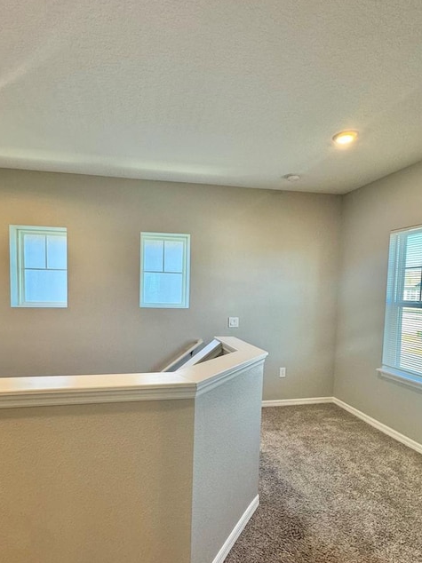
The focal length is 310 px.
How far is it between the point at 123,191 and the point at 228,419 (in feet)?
9.05

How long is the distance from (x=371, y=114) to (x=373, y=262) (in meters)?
1.71

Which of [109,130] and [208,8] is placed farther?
[109,130]

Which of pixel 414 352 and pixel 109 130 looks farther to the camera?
pixel 414 352

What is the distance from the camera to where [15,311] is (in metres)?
3.06

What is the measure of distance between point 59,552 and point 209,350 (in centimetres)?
147

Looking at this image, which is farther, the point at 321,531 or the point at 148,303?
the point at 148,303

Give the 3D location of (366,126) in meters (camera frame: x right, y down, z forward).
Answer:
(1.08, -1.07, 2.38)

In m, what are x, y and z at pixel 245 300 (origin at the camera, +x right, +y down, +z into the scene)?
(0.40, 0.25, 3.71)

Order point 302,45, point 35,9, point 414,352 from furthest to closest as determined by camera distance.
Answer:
point 414,352
point 302,45
point 35,9

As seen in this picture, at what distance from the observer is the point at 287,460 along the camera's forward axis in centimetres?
248

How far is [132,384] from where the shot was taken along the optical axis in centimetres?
110

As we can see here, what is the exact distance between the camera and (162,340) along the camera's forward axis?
3426 millimetres

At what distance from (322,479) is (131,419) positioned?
1.87 m

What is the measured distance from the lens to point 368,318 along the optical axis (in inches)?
138

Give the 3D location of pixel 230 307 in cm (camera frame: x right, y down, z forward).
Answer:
(22, 33, 366)

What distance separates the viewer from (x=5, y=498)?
99 cm

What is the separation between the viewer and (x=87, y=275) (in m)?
3.25

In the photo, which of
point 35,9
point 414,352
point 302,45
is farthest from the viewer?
point 414,352

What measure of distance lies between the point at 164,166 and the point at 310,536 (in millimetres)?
3128

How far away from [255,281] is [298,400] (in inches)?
62.6

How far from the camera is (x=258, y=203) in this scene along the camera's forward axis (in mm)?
3797

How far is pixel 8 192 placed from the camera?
3.09 meters
